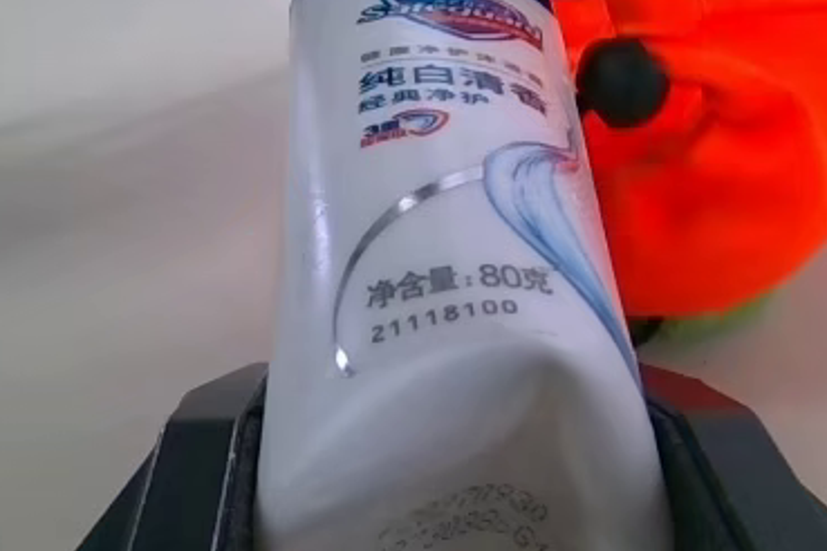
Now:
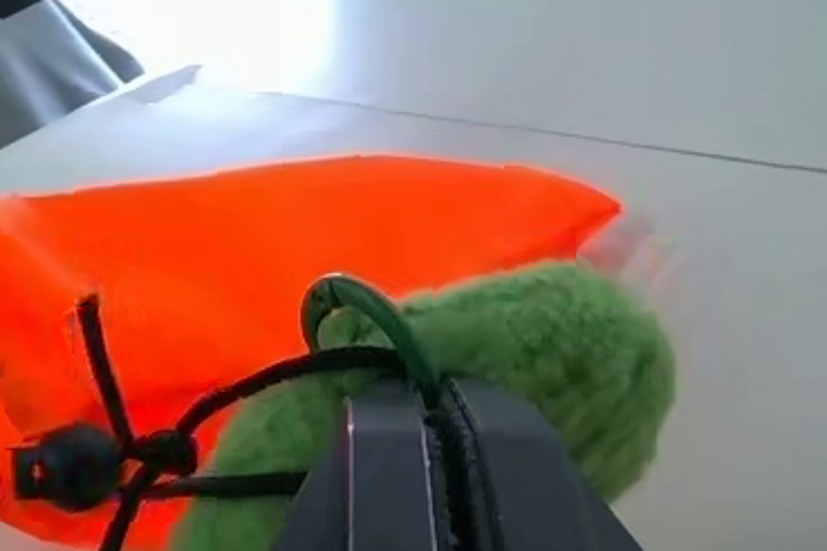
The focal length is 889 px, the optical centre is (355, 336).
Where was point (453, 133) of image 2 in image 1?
hidden
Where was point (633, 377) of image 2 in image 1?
moved
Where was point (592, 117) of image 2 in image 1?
out of view
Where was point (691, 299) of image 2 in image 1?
out of view
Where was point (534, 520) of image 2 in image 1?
on the gripper
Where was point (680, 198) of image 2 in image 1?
out of view
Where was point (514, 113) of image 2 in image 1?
hidden
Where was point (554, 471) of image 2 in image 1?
on the gripper
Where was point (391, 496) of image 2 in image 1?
on the gripper
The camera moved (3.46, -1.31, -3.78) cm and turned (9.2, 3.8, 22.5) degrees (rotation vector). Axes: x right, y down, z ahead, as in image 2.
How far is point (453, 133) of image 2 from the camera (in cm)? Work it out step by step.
In image 1: hidden, so can't triangulate
Depth ≈ 38.6 cm
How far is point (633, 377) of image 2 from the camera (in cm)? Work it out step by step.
In image 1: it moved, so can't triangulate
Depth ≈ 10.7 cm
